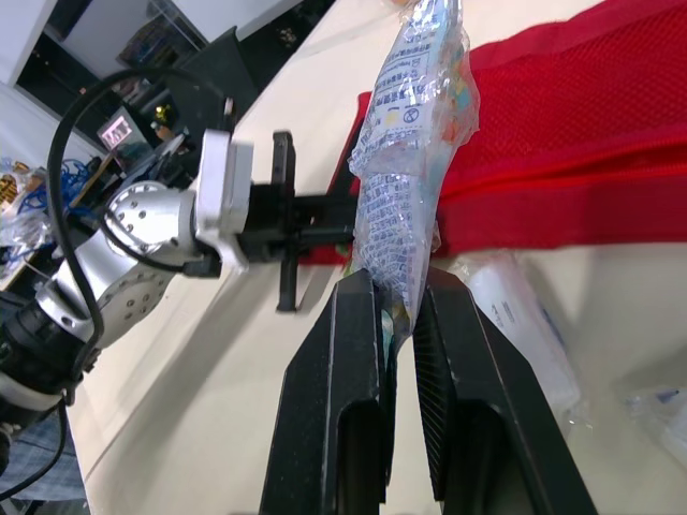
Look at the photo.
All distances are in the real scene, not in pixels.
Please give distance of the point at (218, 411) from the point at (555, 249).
24.6 centimeters
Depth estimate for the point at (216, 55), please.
94.6 centimeters
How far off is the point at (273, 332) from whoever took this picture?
30.9 centimeters
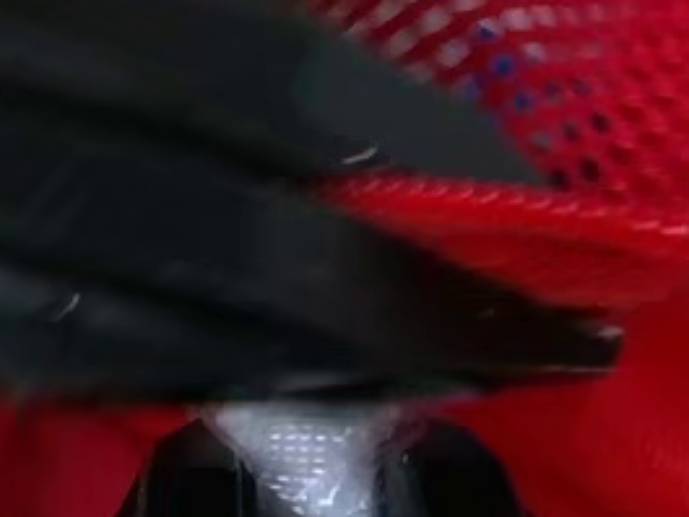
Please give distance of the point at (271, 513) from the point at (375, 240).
2.2 centimeters
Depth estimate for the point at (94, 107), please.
6.6 centimeters
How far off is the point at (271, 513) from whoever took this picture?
7.4 centimeters
